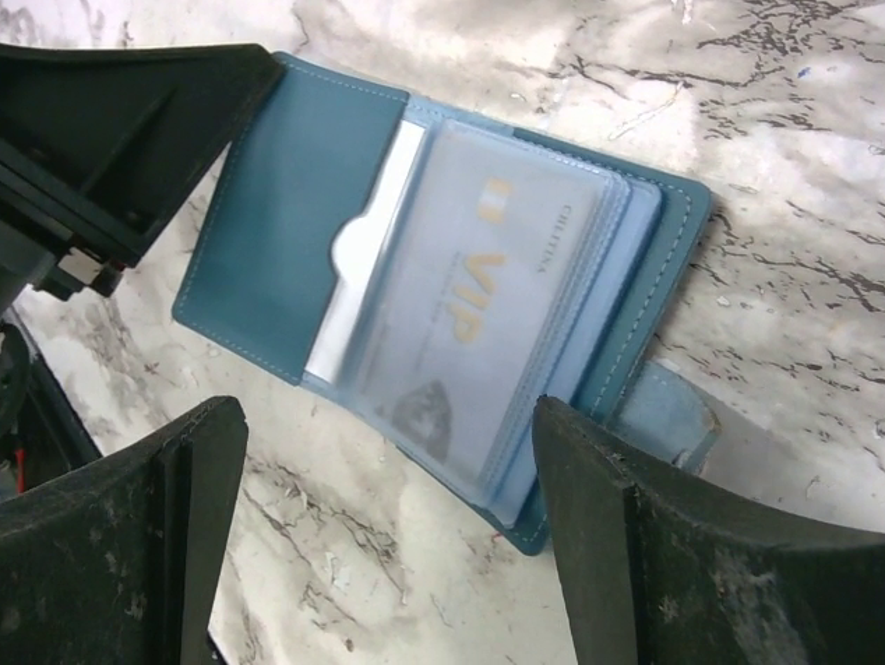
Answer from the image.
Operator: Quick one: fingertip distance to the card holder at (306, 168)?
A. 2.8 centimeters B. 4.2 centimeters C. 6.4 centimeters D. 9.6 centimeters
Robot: D. 9.6 centimeters
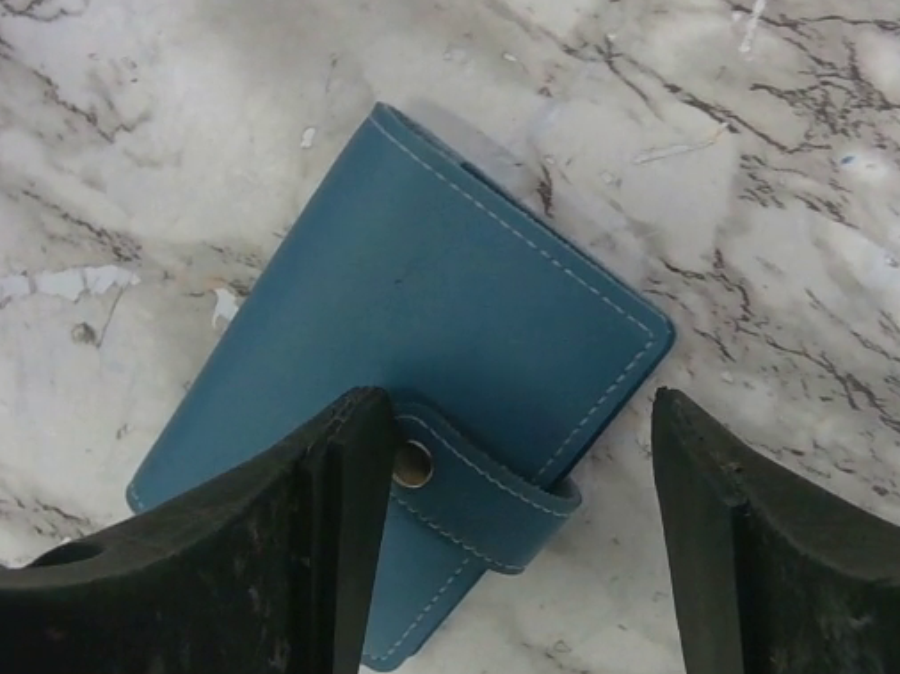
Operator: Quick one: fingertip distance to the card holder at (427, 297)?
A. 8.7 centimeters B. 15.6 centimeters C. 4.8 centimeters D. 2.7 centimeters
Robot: D. 2.7 centimeters
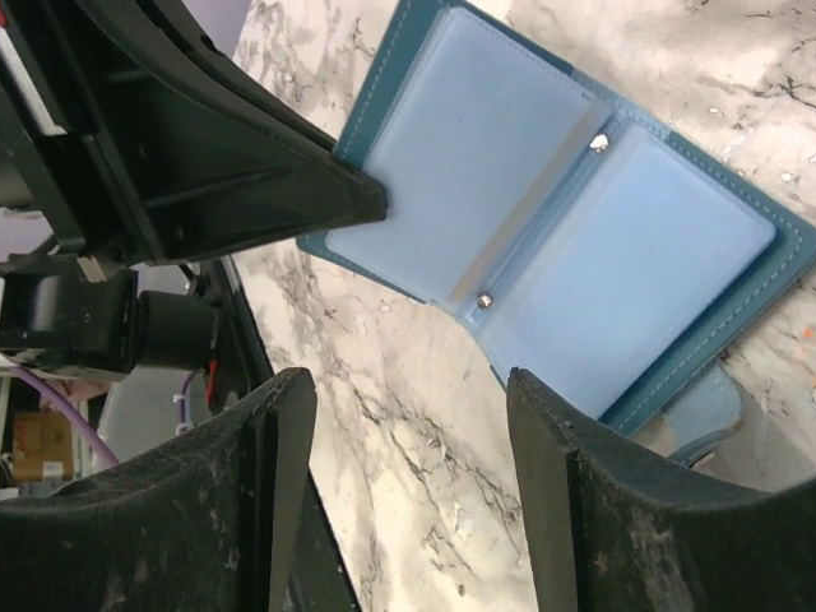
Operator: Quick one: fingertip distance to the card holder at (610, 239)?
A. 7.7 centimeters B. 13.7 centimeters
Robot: A. 7.7 centimeters
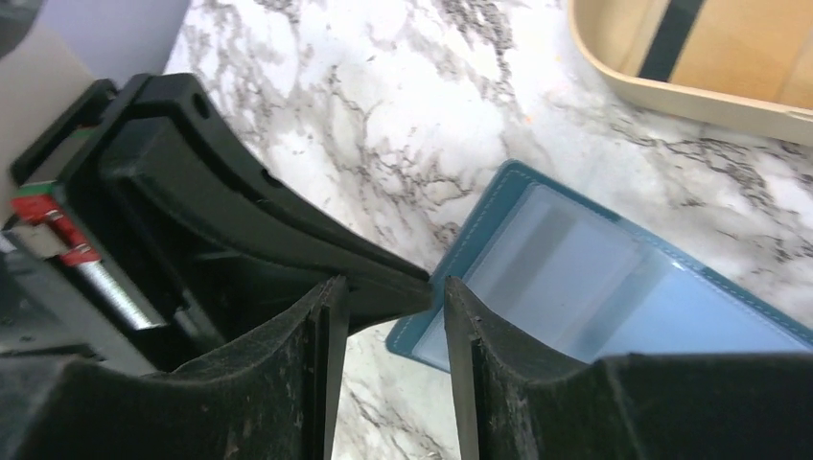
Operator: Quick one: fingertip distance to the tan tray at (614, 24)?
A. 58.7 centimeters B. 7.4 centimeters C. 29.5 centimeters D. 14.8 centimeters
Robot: D. 14.8 centimeters
